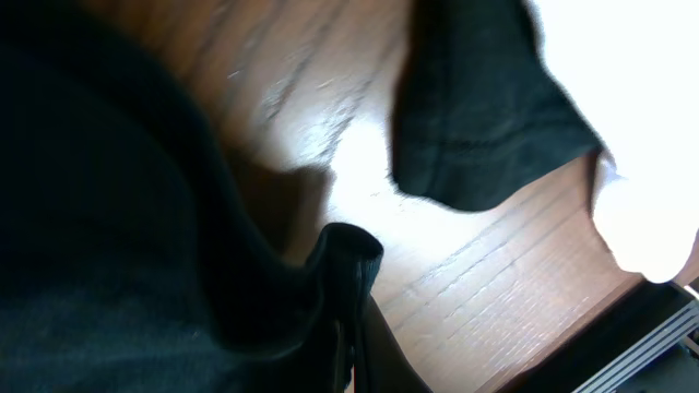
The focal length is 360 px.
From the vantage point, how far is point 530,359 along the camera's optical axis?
0.21 m

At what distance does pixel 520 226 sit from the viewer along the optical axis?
13.0cm

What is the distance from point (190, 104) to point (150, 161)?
1.5cm

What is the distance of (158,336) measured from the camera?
9.3 cm

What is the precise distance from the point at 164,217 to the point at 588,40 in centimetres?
10.5

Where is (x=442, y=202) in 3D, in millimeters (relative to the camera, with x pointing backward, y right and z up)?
(-93, 25, -2)

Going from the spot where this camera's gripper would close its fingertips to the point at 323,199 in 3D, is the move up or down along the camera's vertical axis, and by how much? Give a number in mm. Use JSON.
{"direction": "up", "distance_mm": 34}

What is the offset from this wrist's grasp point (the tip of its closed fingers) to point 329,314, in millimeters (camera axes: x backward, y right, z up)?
(15, -4, 8)

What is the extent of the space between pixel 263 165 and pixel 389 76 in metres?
0.04

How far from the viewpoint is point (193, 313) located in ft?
0.31

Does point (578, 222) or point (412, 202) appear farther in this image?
point (578, 222)

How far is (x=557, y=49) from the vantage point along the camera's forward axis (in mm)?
81

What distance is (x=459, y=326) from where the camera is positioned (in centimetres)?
15.6

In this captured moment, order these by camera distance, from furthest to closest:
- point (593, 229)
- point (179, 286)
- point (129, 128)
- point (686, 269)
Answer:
point (686, 269) > point (593, 229) > point (179, 286) > point (129, 128)

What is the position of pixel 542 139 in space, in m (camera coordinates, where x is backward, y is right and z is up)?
(-0.100, 0.056, 0.016)

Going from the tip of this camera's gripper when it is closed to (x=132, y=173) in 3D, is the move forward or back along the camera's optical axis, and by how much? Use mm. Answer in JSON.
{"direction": "back", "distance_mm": 23}

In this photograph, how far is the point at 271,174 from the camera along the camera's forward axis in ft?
0.28

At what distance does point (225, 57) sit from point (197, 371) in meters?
0.09

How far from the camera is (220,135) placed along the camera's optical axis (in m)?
0.07

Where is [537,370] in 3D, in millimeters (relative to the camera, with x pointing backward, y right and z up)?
(-223, 121, -111)

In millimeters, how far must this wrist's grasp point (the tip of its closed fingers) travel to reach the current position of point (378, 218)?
31

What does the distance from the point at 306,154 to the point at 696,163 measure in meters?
0.16

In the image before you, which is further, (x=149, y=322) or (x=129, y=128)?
(x=149, y=322)

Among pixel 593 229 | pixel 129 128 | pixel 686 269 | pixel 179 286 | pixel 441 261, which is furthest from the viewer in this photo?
pixel 686 269

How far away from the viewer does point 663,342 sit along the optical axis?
0.21m

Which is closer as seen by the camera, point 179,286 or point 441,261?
point 179,286
